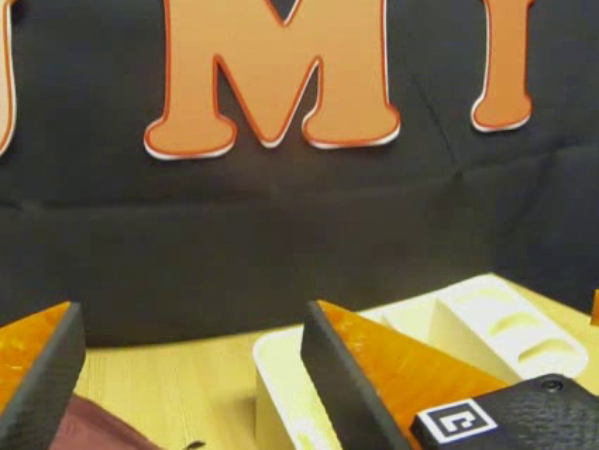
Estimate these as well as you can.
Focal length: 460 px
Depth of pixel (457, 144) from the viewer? 25.8 inches from the camera.
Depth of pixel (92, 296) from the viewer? 24.4 inches from the camera.
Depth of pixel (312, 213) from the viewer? 25.3 inches from the camera.
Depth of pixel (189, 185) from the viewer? 22.8 inches from the camera.
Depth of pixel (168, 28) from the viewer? 18.8 inches from the camera.
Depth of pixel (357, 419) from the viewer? 4.0 inches from the camera.
